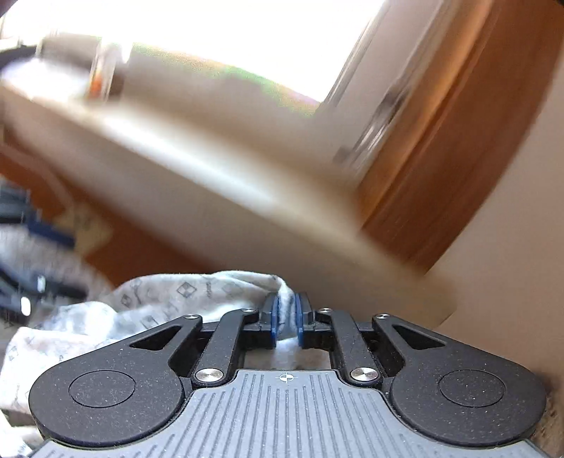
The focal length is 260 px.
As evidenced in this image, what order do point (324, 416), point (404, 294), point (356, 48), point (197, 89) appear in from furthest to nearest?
point (197, 89) > point (356, 48) > point (404, 294) > point (324, 416)

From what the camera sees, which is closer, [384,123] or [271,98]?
[384,123]

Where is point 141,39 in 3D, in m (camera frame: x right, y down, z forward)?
(-0.194, -0.259, 0.237)

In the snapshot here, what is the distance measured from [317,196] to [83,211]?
0.246m

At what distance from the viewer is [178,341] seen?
0.232ft

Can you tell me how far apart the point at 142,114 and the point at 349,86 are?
21.2cm

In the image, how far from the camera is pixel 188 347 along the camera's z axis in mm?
72

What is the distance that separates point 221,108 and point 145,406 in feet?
0.996

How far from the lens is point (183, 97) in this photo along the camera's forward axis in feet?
0.910

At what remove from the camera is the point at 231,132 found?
0.811 feet

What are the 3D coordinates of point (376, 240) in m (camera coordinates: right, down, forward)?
(0.071, 0.004, 0.202)

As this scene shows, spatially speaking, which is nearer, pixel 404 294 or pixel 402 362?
pixel 402 362

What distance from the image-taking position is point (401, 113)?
7.62 inches

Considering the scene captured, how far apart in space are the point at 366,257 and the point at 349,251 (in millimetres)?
14

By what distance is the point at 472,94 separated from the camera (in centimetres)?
13.3

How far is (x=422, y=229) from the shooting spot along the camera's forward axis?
0.190 meters

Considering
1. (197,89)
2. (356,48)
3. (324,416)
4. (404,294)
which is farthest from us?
(197,89)

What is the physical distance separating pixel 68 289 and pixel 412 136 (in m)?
0.300

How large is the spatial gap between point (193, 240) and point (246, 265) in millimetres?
61

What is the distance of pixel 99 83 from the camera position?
19.9cm

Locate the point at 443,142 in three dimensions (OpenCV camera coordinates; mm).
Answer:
(111, -66, 157)

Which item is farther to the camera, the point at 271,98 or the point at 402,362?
the point at 271,98

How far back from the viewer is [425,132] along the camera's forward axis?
0.539 ft
